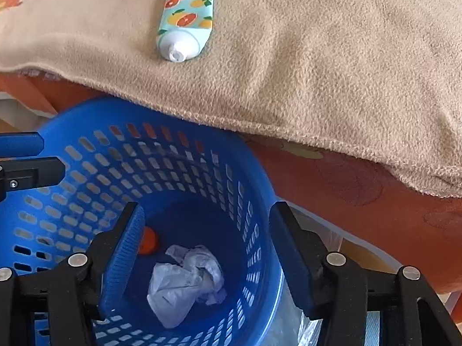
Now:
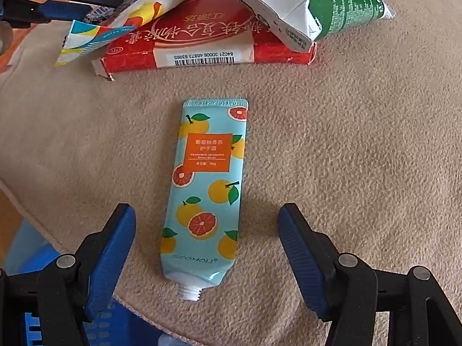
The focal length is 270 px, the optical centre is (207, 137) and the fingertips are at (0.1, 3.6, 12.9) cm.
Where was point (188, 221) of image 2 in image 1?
[176, 21]
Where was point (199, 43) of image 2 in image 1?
out of view
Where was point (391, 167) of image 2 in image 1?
out of view
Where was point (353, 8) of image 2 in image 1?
out of view
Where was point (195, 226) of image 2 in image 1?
[181, 22]
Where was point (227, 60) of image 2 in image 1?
out of view
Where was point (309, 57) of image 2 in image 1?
out of view
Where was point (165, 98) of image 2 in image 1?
out of view
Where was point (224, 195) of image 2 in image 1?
[201, 4]
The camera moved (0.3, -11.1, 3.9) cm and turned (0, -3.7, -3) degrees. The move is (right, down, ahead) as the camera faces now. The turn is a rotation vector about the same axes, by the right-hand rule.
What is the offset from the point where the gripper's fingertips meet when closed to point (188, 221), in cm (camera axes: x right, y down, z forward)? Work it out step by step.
Match in image 1: (176, 21)
Lens distortion: too large to triangulate
Depth ≈ 11.8 cm
Right of the camera = (x − centre x) × depth ÷ focal length = (188 − 207) × 11.8 ÷ 270 = -0.8 cm
Down from the camera = (y − centre y) × depth ÷ focal length = (221 − 137) × 11.8 ÷ 270 = 3.7 cm
Offset = (right, down, depth) − fingertips = (-0.8, 3.7, 11.8) − (0.1, 3.6, 12.9) = (-0.9, 0.1, -1.1) cm
Between the fingers? yes
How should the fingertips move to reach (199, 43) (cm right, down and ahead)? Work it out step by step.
Match in image 1: out of view, so can't triangulate
Depth ≈ 15.0 cm
Right of the camera ≈ -0.4 cm
Down from the camera ≈ -5.4 cm
Offset = (right, down, depth) − fingertips = (-0.4, -5.4, 15.0) − (0.1, 3.6, 12.9) = (-0.5, -9.0, 2.1) cm
Between the fingers? no
